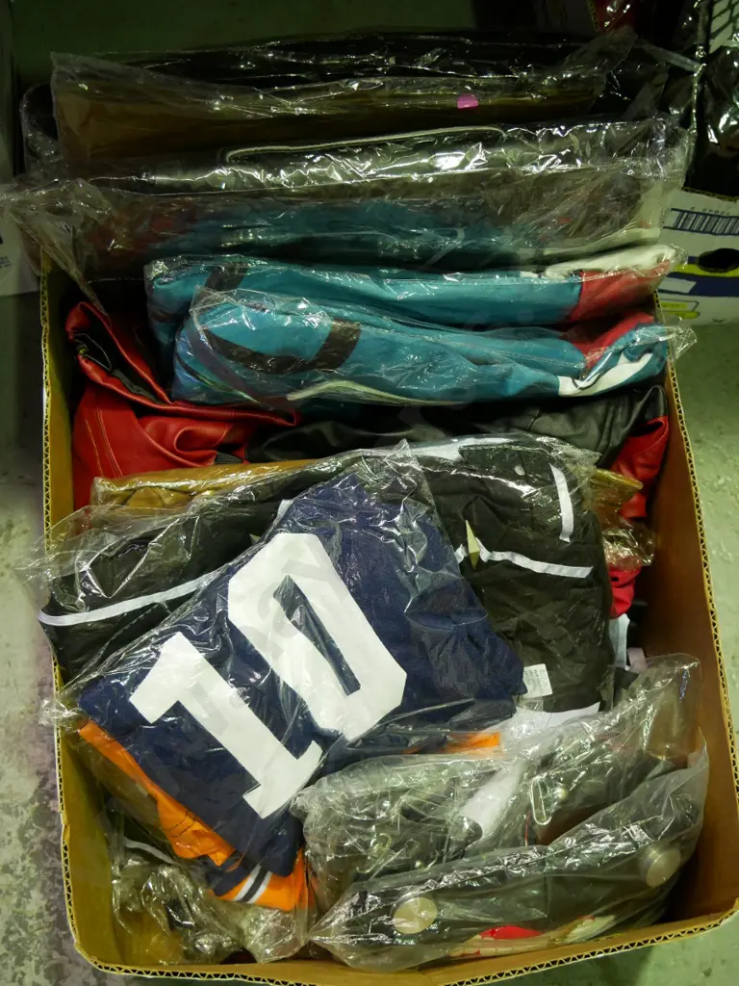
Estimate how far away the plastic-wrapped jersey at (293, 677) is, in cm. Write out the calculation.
Endpoints: (91, 745), (421, 469)
Actual size ≈ 27.0 cm
Size in pixels = √((421 − 91)² + (745 − 469)²) = 430 px
Focal length ≈ 1310 px
Distance = focal length × actual size / size in pixels = 1310 × 27.0 / 430 = 82.3 cm
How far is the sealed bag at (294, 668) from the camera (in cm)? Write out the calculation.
Endpoints: (66, 711), (415, 461)
Actual size ≈ 26.9 cm
Size in pixels = √((415 − 66)² + (711 − 461)²) = 429 px
Distance = focal length × actual size / size in pixels = 1310 × 26.9 / 429 = 82.1 cm
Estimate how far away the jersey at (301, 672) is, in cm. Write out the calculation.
Endpoints: (143, 774), (450, 540)
Actual size ≈ 24.1 cm
Size in pixels = √((450 − 143)² + (774 − 540)²) = 386 px
Distance = focal length × actual size / size in pixels = 1310 × 24.1 / 386 = 81.8 cm
